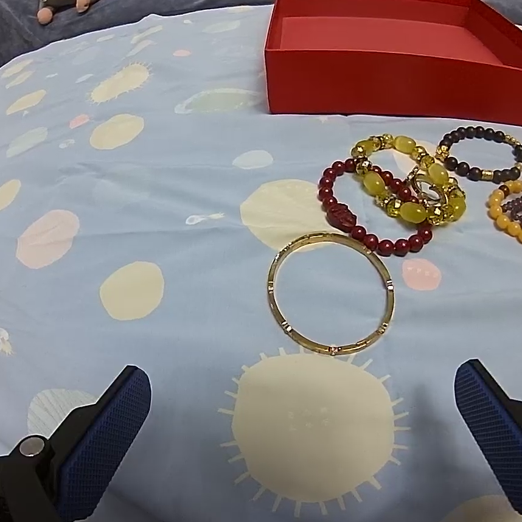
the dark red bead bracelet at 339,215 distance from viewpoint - 18 centimetres
